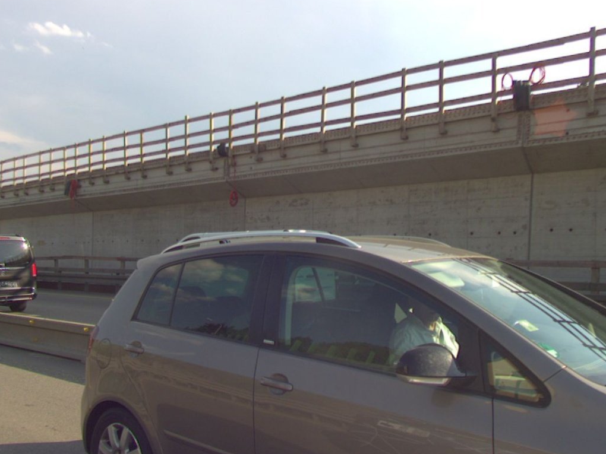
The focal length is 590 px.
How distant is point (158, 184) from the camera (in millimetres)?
23047

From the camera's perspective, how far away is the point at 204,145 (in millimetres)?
21221

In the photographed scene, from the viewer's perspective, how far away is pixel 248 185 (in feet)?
66.7

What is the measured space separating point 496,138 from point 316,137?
18.4 ft

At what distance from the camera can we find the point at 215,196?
2193 centimetres

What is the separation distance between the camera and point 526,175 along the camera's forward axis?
15462 mm

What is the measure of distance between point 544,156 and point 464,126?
79.9 inches

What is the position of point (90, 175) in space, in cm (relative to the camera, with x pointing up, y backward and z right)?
(220, -2591, -948)

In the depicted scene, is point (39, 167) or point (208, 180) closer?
point (208, 180)

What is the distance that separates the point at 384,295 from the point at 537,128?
12029 millimetres

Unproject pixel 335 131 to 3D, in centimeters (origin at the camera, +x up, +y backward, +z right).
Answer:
(276, -1785, 96)

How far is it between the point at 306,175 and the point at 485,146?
561 cm

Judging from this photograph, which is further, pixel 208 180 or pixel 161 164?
pixel 161 164

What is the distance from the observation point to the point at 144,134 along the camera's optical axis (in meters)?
23.4

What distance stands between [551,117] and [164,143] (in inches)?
543

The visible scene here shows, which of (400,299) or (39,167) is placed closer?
(400,299)

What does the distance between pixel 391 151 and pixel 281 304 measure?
13.3 metres

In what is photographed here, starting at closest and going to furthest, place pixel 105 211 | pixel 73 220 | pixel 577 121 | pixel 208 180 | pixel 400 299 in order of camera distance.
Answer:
pixel 400 299, pixel 577 121, pixel 208 180, pixel 105 211, pixel 73 220

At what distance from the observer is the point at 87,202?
26.2 metres

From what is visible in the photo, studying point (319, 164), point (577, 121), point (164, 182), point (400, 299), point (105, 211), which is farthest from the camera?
point (105, 211)

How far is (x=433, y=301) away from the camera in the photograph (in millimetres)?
3699

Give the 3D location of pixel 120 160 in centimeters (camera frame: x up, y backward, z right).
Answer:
(269, -2437, -760)

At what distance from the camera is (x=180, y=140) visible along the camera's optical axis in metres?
22.0
